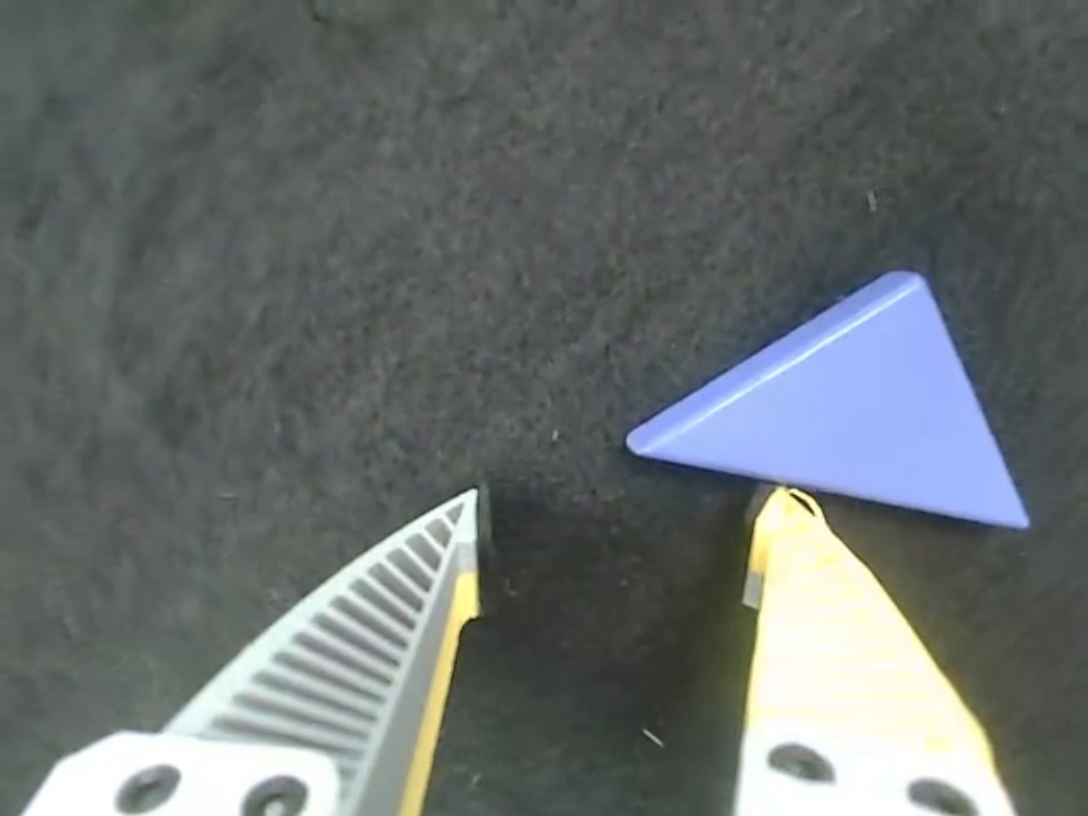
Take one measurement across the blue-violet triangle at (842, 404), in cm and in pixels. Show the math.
Real size ≈ 3.2 cm
Edges: (826, 490), (865, 286)
Apparent size = √((865 − 826)² + (490 − 286)²) = 208 px
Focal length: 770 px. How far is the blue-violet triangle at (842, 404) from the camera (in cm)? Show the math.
Depth = focal length × real size ÷ apparent size = 770 × 3.2 ÷ 208 = 11.8 cm
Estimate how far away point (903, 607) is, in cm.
13.5
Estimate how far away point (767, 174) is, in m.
0.114
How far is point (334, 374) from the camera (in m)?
0.115
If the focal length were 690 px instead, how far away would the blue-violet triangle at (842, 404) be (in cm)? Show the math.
Depth = focal length × real size ÷ apparent size = 690 × 3.2 ÷ 208 = 10.6 cm
